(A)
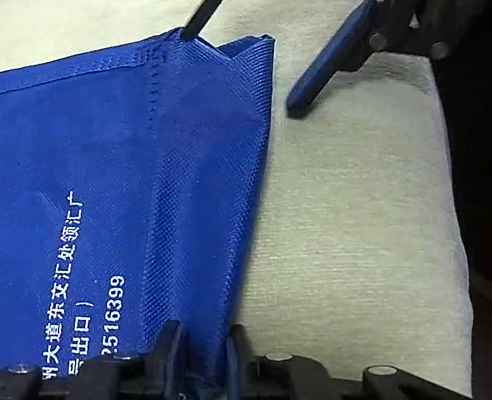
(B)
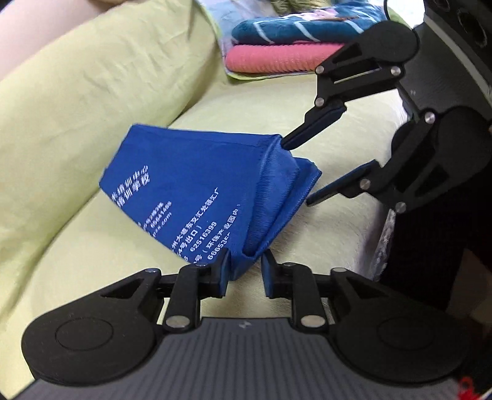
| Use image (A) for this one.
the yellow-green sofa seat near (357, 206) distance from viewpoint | 18 cm |
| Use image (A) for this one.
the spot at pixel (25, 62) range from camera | 34 cm |
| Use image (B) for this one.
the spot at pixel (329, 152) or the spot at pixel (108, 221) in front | the spot at pixel (329, 152) |
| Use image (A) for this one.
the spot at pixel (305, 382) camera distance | 9 cm |
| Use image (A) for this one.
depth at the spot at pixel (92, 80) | 24 cm |
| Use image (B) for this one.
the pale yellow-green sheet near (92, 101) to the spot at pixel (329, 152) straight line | 54 cm |
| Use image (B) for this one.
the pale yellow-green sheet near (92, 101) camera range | 43 cm |
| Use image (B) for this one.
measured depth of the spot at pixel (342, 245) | 19 cm |
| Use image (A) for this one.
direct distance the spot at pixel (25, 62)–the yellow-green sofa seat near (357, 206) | 29 cm |
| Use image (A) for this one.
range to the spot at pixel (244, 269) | 18 cm |
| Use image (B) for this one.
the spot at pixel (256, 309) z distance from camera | 18 cm |
